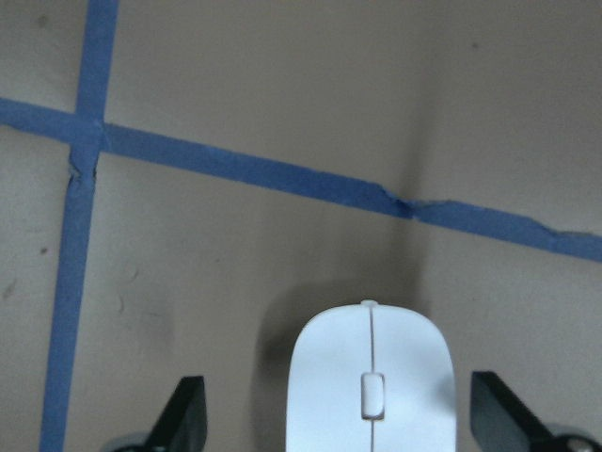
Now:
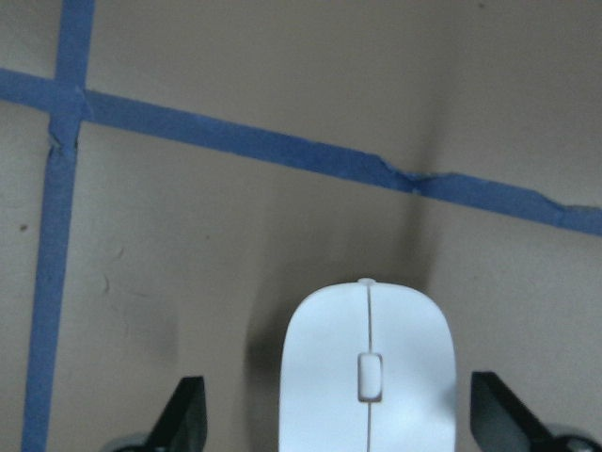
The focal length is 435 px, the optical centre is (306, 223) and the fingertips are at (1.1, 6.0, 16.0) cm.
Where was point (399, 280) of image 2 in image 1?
[399, 301]
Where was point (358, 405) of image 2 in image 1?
[361, 422]
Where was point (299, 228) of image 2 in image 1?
[304, 252]
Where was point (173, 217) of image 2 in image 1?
[185, 241]
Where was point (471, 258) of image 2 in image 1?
[469, 281]
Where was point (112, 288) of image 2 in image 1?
[126, 309]
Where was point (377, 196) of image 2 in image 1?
[378, 222]
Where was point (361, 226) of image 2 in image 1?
[363, 250]
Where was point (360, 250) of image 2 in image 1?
[362, 272]
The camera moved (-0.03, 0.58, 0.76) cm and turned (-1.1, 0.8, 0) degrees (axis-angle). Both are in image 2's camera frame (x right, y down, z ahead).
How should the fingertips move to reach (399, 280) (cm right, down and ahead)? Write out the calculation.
Same point in image 1: (399, 301)
Lens distortion: small, but the parallax is too slight for a reliable depth
Estimated depth ≈ 14.9 cm
Right of the camera = (x - centre x) * depth / focal length = (399 - 306) * 14.9 / 435 = 3.2 cm
Down from the camera = (y - centre y) * depth / focal length = (280 - 223) * 14.9 / 435 = 2.0 cm
Offset = (right, down, depth) - fingertips = (3.2, 2.0, 14.9) - (1.1, 6.0, 16.0) = (2.1, -4.0, -1.1) cm
Between the fingers? no
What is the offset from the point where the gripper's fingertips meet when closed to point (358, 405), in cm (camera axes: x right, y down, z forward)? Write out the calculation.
Same point in image 1: (361, 422)
Lens distortion: small
With the camera's turn undone = (361, 422) rotated by (1.1, -0.8, 0) degrees = (354, 412)
Disparity in y = 412 - 405 = 7 px, too small to triangulate
Estimated depth ≈ 13.2 cm
Right of the camera = (x - centre x) * depth / focal length = (358 - 306) * 13.2 / 435 = 1.6 cm
Down from the camera = (y - centre y) * depth / focal length = (405 - 223) * 13.2 / 435 = 5.5 cm
Offset = (right, down, depth) - fingertips = (1.6, 5.5, 13.2) - (1.1, 6.0, 16.0) = (0.5, -0.5, -2.8) cm
Between the fingers? maybe
